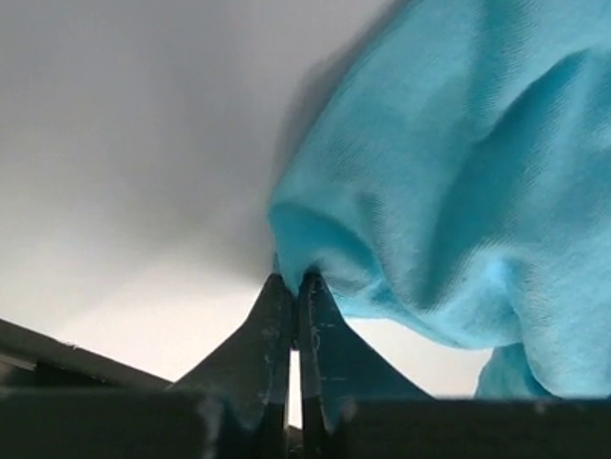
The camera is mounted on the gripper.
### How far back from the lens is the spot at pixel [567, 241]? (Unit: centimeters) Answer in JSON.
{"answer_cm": 12.8}

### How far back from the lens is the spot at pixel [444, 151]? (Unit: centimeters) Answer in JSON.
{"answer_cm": 12.4}

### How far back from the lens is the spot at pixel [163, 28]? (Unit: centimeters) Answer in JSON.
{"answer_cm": 9.8}

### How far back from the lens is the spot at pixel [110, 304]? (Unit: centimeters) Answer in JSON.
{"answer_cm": 15.0}

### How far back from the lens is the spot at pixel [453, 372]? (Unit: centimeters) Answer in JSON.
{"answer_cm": 22.4}

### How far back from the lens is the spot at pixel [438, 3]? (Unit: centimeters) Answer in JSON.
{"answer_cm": 10.4}

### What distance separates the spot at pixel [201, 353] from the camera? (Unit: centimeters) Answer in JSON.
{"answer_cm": 17.6}

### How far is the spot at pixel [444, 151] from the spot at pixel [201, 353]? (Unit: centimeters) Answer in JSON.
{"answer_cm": 9.5}

